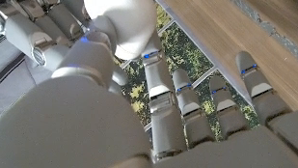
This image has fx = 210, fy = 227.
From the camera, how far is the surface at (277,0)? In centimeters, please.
~20.2 cm
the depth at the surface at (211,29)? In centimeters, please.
~44.1 cm
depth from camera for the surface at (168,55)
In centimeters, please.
~61.7 cm
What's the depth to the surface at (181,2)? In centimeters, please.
~52.1 cm
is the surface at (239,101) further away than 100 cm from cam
no
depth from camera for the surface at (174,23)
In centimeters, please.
~64.3 cm
